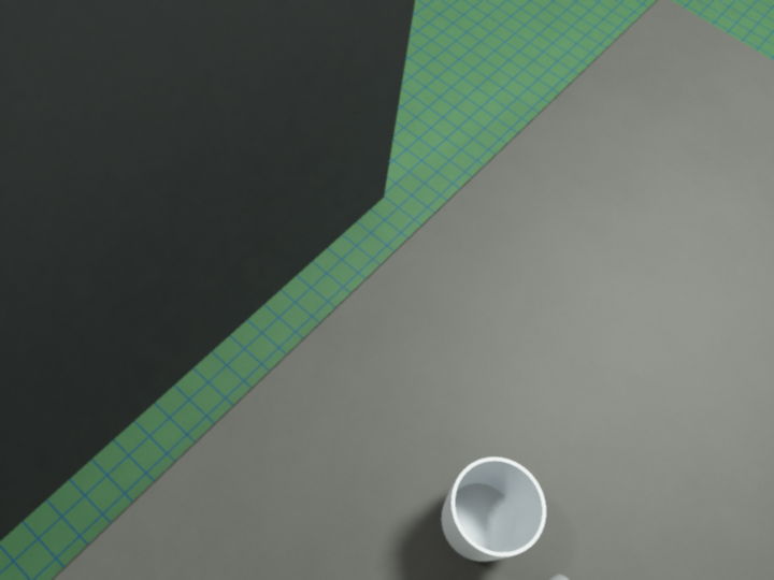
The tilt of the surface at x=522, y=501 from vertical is 4 deg.
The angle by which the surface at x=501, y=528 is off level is 0 deg.
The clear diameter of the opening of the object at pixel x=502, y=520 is 5.6 centimetres.
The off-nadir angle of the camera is 29 deg.
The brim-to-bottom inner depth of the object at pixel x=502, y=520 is 5.4 centimetres.
